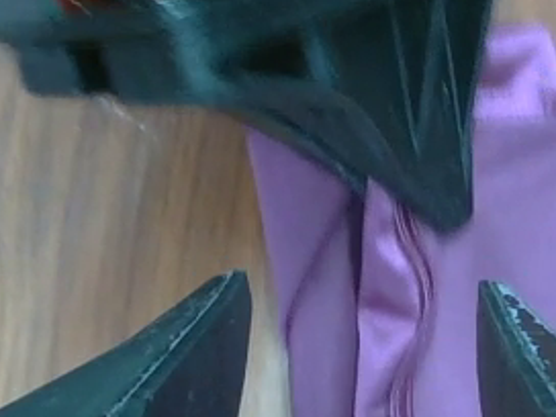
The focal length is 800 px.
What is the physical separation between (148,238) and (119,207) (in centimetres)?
1.3

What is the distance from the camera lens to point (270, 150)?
0.772ft

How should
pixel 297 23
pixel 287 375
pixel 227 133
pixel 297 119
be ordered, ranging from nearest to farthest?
pixel 297 23 < pixel 297 119 < pixel 287 375 < pixel 227 133

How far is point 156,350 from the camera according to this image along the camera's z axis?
0.110 metres

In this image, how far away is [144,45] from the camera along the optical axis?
130 millimetres

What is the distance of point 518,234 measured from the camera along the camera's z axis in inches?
8.97

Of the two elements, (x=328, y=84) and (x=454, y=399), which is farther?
(x=454, y=399)

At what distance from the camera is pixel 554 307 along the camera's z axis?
0.222 metres

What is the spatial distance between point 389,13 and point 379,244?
0.063m

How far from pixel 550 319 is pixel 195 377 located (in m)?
0.140

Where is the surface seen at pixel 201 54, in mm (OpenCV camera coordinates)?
(-11, -24, 125)

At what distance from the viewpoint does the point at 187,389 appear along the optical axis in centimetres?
10.8

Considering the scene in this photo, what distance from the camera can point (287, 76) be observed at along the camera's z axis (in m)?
0.146

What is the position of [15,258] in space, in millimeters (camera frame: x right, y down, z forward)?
(-76, 14, 249)

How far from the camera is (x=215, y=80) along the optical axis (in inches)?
5.04

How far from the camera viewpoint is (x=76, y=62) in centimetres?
14.7

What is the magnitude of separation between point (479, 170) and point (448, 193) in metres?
0.027

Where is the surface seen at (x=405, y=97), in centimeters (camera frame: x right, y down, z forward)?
(3.1, -2.7, 18.8)

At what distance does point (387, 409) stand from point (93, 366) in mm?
122

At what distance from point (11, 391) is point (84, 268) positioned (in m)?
0.038

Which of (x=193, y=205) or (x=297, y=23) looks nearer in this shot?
(x=297, y=23)

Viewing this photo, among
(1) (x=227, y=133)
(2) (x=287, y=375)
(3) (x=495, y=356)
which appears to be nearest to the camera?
(3) (x=495, y=356)

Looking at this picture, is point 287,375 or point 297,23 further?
point 287,375
